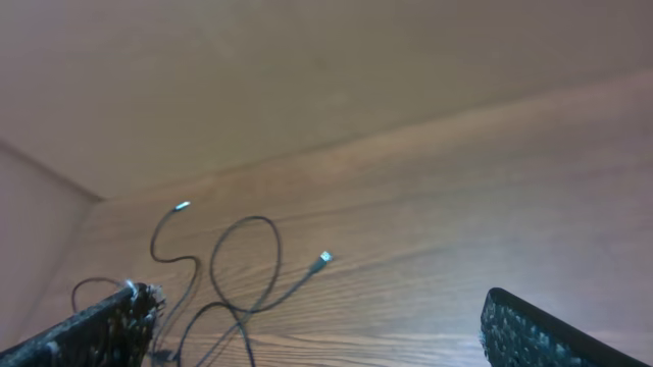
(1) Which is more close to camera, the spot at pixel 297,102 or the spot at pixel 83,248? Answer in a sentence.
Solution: Looking at the spot at pixel 297,102 and the spot at pixel 83,248, what sits nearer the lens is the spot at pixel 297,102.
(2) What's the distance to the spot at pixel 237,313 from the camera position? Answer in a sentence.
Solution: Looking through the camera, the spot at pixel 237,313 is about 0.573 m away.
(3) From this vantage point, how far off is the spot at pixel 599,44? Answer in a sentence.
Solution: The spot at pixel 599,44 sits 0.477 m from the camera.
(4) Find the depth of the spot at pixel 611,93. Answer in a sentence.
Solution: The scene depth at the spot at pixel 611,93 is 0.491 m.
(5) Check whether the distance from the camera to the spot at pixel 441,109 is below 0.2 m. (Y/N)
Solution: N
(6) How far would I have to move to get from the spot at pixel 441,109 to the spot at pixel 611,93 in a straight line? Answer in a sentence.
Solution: The actual distance between the spot at pixel 441,109 and the spot at pixel 611,93 is close to 0.244 m.
